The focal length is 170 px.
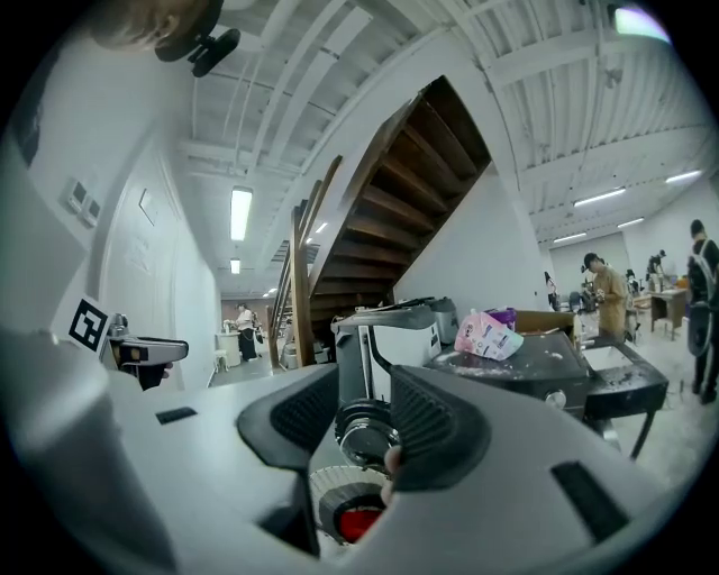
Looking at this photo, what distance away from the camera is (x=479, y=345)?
61.3cm

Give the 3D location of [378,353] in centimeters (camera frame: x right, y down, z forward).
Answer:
(8.1, 41.3, 94.9)

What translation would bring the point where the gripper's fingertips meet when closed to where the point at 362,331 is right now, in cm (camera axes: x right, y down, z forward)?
(-0.5, 25.2, 92.0)

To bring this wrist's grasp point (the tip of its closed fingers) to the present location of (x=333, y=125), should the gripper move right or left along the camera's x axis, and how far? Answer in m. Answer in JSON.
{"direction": "left", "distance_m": 0.222}

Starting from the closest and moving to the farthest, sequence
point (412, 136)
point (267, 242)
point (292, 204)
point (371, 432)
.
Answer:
1. point (371, 432)
2. point (412, 136)
3. point (292, 204)
4. point (267, 242)

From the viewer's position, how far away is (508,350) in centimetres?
51.4

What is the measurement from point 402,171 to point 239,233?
219.9cm

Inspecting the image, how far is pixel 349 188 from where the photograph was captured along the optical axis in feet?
4.016

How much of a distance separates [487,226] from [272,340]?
419.3 centimetres

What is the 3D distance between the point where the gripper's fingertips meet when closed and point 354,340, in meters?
1.011

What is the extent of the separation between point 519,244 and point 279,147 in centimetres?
233.7

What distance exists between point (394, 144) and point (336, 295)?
1797 millimetres

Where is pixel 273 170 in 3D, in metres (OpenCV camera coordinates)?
(-0.792, -0.984, 1.222)

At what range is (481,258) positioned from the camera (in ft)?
5.300

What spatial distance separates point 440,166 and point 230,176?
188.0 cm

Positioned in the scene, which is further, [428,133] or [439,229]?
[439,229]

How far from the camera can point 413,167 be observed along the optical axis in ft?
4.215

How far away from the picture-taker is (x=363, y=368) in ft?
3.265

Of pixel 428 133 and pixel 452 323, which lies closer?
pixel 428 133

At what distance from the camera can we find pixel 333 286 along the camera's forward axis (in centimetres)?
196.5

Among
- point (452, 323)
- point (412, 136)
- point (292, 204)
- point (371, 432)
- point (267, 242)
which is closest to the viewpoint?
point (371, 432)

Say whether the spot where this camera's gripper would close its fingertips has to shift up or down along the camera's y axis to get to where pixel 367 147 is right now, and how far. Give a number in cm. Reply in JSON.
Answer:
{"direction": "up", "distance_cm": 105.8}

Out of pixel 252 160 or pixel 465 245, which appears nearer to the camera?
pixel 252 160

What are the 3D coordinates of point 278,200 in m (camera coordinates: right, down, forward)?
(-1.169, -1.116, 2.030)

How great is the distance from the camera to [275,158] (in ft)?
3.628

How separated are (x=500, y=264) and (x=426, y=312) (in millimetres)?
1170

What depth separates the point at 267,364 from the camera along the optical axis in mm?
3584
